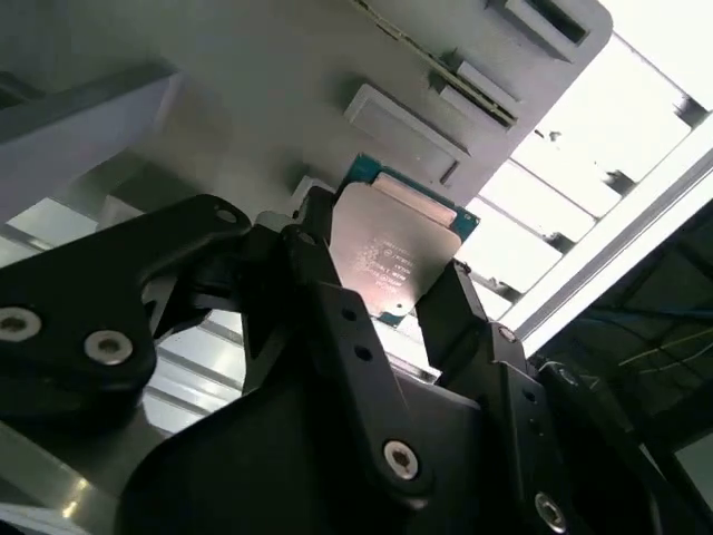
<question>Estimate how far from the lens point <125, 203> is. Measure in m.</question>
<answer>0.181</answer>
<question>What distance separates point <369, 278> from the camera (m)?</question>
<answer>0.148</answer>
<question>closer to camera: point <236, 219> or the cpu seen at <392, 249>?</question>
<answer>point <236, 219></answer>
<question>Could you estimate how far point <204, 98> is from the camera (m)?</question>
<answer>0.196</answer>
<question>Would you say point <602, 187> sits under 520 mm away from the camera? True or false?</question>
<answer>true</answer>
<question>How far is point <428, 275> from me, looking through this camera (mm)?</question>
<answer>148</answer>
